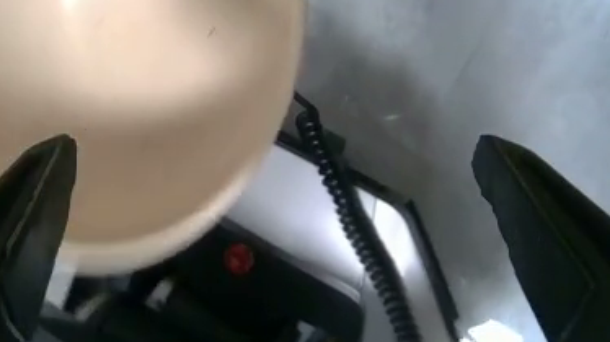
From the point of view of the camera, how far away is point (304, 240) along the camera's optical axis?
0.52 m

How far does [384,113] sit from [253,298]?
27.1cm

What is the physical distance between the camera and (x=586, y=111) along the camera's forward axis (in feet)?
1.91

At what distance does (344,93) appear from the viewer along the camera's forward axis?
0.66 metres

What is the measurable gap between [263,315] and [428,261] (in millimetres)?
161

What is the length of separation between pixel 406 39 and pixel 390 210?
22.9 centimetres

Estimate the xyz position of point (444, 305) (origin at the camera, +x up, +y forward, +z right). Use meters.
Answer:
(-0.121, 0.501, 0.123)

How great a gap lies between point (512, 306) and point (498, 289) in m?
0.03

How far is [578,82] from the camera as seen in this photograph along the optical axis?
580 mm

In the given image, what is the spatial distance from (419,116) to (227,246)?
0.27 meters

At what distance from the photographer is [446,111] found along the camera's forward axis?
62.1cm

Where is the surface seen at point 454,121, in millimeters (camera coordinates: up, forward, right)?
(56, 621, 163)

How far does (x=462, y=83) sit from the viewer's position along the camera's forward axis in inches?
24.01

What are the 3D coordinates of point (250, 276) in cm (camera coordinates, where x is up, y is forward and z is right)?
(-10.3, 52.6, -5.5)

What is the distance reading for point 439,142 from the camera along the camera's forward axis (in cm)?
63.4

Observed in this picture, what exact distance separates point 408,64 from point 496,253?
243 mm

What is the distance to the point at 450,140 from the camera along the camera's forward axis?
2.062 ft

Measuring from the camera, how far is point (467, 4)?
1.957 ft
